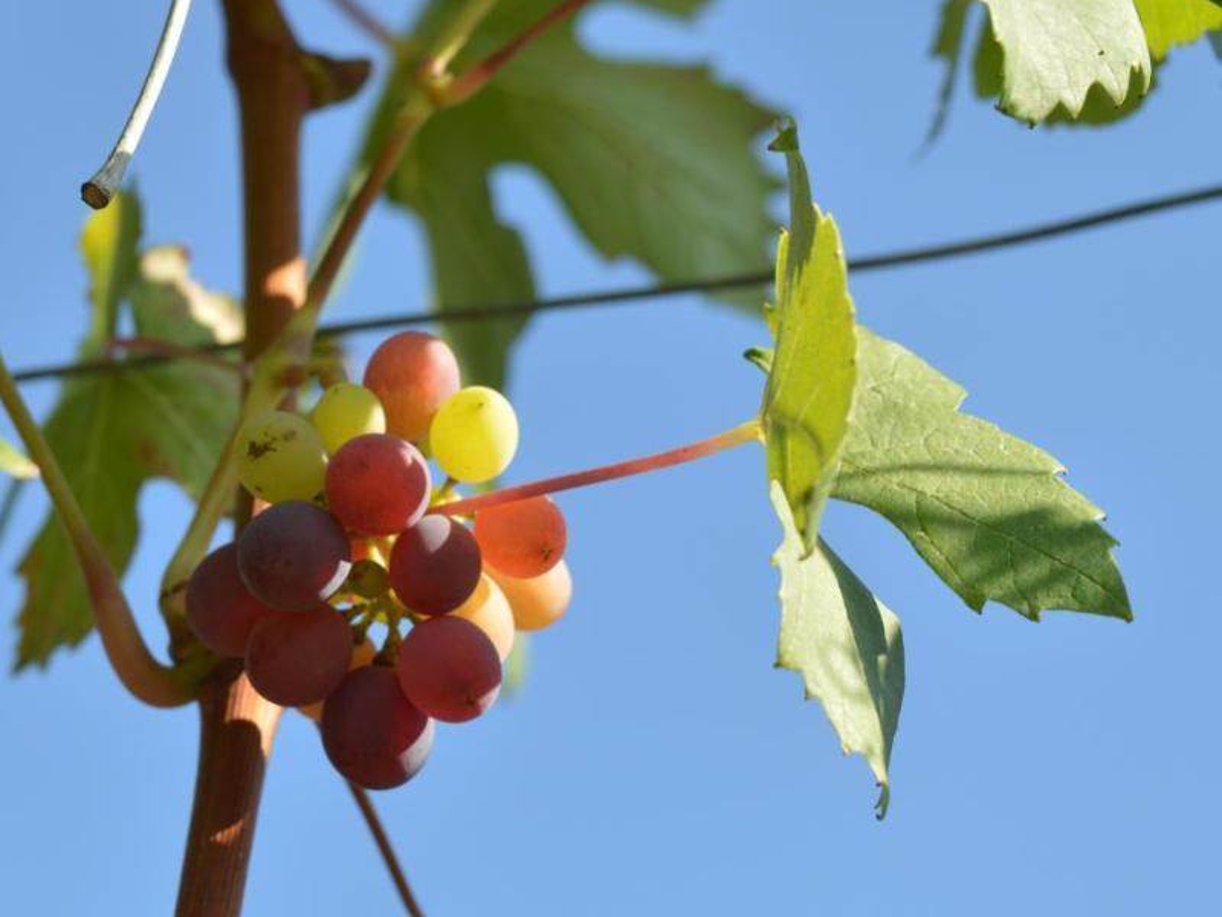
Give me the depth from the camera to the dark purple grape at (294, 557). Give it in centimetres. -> Around 46.3 centimetres
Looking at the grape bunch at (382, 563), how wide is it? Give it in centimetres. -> Around 5.7 centimetres
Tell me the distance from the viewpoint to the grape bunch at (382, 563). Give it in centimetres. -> Around 49.3 centimetres
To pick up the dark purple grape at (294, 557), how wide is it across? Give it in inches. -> Around 0.7 inches
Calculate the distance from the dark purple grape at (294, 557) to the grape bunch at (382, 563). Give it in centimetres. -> Around 3.4 centimetres
